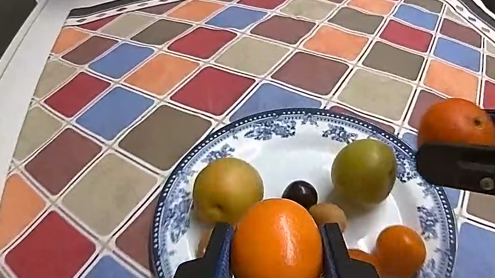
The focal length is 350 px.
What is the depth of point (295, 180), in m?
0.247
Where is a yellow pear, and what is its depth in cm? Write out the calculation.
Pixel: (226, 189)
Opposite edges: (197, 218), (251, 165)
Span in the image = √((251 - 197)² + (218 - 165)²) = 76 px
True span ≈ 5.1 cm
Distance = focal length · true span / span in the image = 350 · 5.1 / 76 = 23.5 cm
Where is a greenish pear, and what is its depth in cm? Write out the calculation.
Pixel: (363, 172)
Opposite edges: (349, 202), (379, 141)
Span in the image = √((379 - 349)² + (202 - 141)²) = 68 px
True span ≈ 4.7 cm
Distance = focal length · true span / span in the image = 350 · 4.7 / 68 = 24.2 cm
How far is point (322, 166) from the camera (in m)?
0.282
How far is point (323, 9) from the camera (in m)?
0.492
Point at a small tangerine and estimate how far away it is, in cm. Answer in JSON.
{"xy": [401, 250], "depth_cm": 20.4}
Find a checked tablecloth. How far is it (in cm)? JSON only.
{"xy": [189, 77], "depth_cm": 37.5}
